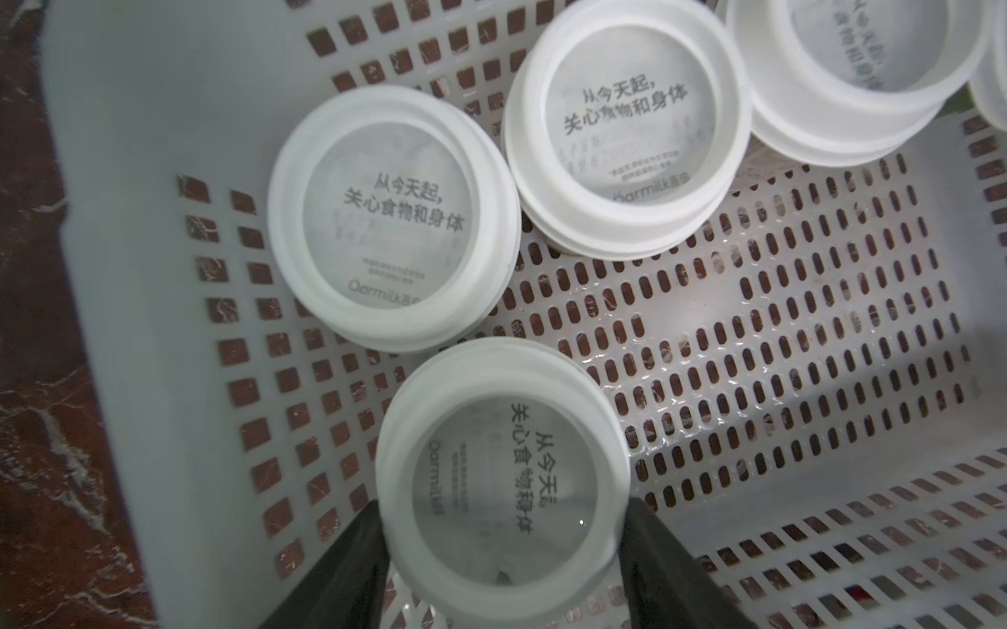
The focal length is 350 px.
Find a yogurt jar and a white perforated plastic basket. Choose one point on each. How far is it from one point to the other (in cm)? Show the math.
Yogurt jar: pixel (396, 210), depth ~ 10.2 cm
White perforated plastic basket: pixel (792, 352), depth ~ 17.6 cm
Gap across the image ~ 18.1 cm
Depth gap = 17.6 - 10.2 = 7.4 cm
Straight-line distance = sqrt(gap across the image**2 + depth gap**2) = sqrt(18.1**2 + 7.4**2) = 19.6 cm
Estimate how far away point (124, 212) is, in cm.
8.0
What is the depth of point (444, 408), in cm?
9.0
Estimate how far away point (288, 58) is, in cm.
10.6
